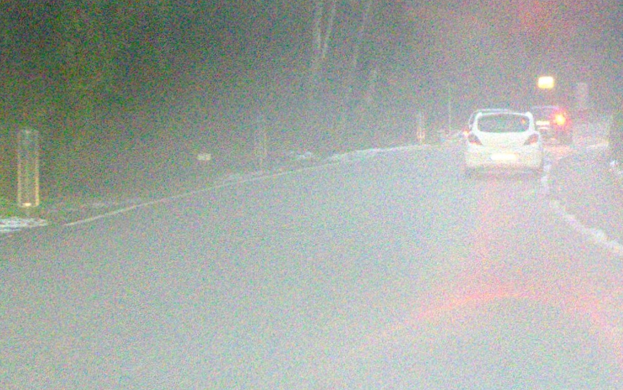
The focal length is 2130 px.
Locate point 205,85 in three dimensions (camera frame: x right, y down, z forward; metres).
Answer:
(-2.52, -2.60, 50.83)

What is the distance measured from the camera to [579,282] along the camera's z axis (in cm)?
1880

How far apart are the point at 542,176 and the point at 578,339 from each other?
103ft

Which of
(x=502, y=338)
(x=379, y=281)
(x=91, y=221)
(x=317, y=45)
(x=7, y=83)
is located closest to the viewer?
(x=502, y=338)

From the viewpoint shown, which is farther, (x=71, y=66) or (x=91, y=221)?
(x=71, y=66)

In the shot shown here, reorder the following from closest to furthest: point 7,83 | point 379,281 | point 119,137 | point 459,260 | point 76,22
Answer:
point 379,281
point 459,260
point 7,83
point 76,22
point 119,137

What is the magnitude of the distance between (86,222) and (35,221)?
26.9 inches

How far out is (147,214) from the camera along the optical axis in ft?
96.5

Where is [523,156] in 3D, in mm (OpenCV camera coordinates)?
(4569, -816, 45704)

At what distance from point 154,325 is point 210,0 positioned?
119 feet

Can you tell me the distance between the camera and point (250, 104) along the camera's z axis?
61.9 metres

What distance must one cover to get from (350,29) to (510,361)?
207 feet

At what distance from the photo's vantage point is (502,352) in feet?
44.7

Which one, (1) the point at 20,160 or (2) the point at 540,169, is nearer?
(1) the point at 20,160

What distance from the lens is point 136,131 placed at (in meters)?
45.0

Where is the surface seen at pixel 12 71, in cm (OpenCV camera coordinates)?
(-441, -181, 3139)

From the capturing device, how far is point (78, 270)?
20038 millimetres

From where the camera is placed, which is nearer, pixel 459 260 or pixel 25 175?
pixel 459 260

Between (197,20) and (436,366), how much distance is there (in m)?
37.6

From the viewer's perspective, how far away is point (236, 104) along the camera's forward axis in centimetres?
6153

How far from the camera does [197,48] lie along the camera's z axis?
50195mm

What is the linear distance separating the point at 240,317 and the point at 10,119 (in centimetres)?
1671

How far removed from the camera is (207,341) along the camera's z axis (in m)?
13.7
